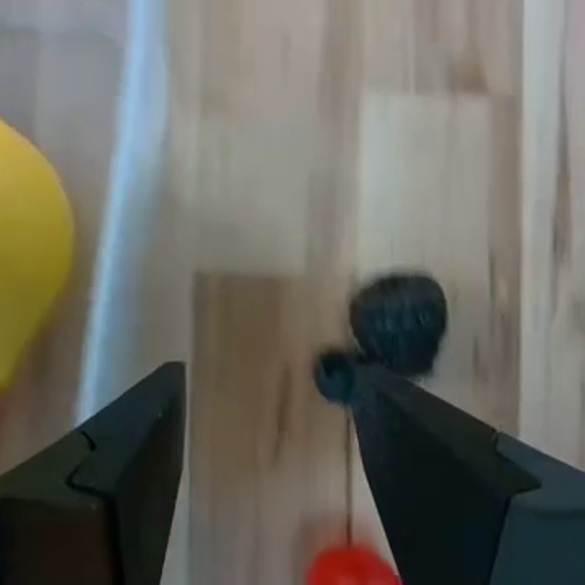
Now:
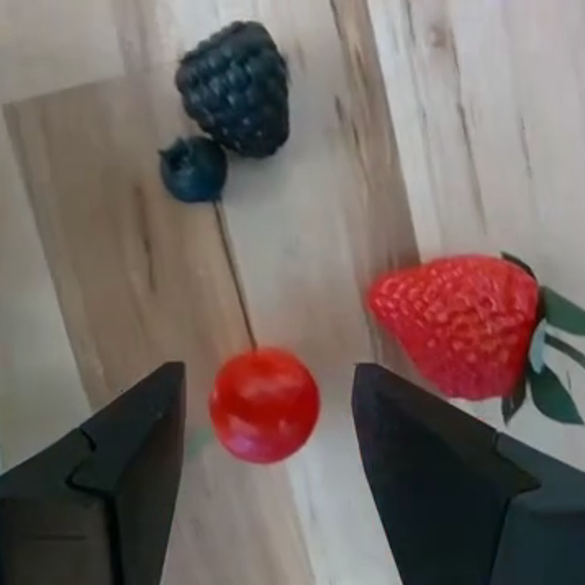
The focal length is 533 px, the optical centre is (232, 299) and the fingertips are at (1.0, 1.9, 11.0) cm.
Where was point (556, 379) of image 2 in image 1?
out of view
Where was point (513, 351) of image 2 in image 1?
out of view
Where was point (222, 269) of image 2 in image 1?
[338, 464]
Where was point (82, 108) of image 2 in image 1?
[260, 294]
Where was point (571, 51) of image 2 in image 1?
out of view
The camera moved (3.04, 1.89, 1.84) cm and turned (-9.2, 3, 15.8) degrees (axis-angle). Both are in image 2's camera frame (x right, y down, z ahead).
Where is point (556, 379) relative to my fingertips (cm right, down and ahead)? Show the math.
Same point in image 1: out of view, so can't triangulate
Depth by eye ≈ 10.1 cm
Right of the camera = (x - centre x) * depth / focal length = (556 - 232) * 10.1 / 533 = 6.1 cm
Down from the camera = (y - centre y) * depth / focal length = (379 - 299) * 10.1 / 533 = 1.5 cm
From the fingertips = (right, down, depth) - fingertips = (6.1, 1.5, 10.1) - (1.0, 1.9, 11.0) = (5.1, -0.4, -0.9) cm
Would closing now pinch that exact spot? no
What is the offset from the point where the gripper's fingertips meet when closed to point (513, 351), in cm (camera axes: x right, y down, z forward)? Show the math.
Same point in image 1: out of view, so can't triangulate
Depth by eye ≈ 10.3 cm
Right of the camera = (x - centre x) * depth / focal length = (513 - 232) * 10.3 / 533 = 5.4 cm
Down from the camera = (y - centre y) * depth / focal length = (351 - 299) * 10.3 / 533 = 1.0 cm
From the fingertips = (right, down, depth) - fingertips = (5.4, 1.0, 10.3) - (1.0, 1.9, 11.0) = (4.4, -0.9, -0.7) cm
Would closing now pinch that exact spot? maybe
